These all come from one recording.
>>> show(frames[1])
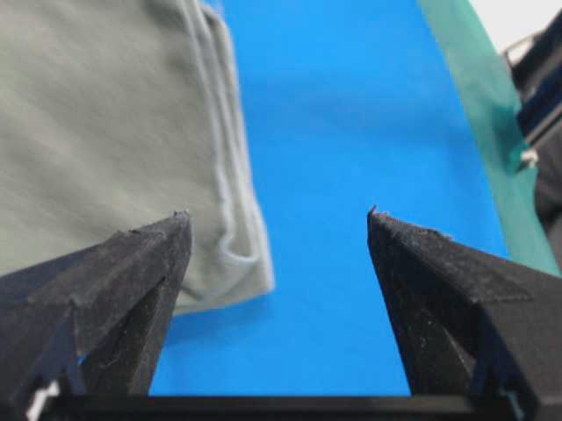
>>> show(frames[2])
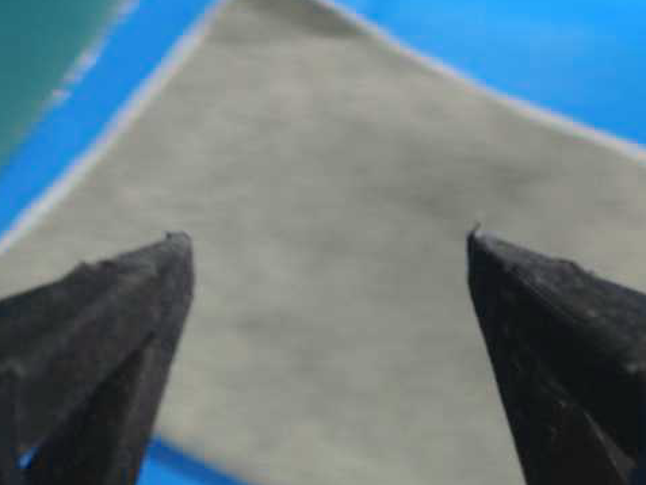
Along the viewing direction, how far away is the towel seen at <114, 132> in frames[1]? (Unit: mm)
approximately 350 millimeters
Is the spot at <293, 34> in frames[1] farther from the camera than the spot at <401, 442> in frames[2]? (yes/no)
yes
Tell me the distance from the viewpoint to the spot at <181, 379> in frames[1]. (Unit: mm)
approximately 319 millimeters
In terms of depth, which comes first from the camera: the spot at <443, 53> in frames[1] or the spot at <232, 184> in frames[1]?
the spot at <232, 184> in frames[1]
